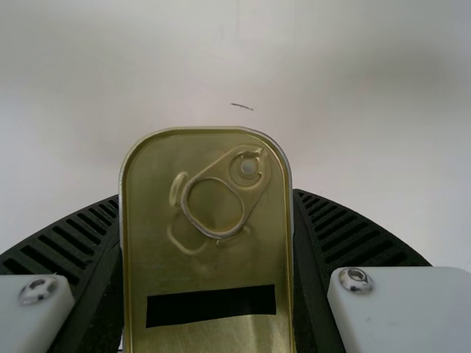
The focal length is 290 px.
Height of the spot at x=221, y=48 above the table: 0.0 cm
